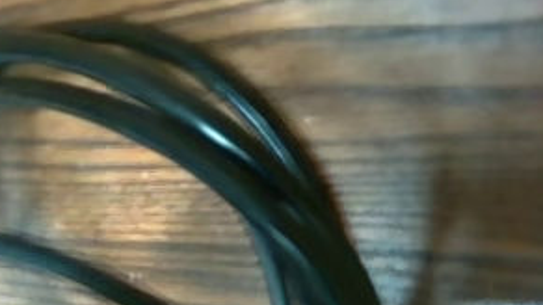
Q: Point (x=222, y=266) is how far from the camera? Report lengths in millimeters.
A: Point (x=222, y=266) sits about 129 millimeters away.
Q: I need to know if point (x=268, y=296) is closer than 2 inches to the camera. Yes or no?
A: No.
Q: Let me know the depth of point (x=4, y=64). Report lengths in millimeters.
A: 131 millimeters or so.
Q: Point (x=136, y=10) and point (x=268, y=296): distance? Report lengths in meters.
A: I'd say 0.064 meters.
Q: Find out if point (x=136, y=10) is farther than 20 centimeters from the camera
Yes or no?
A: No.
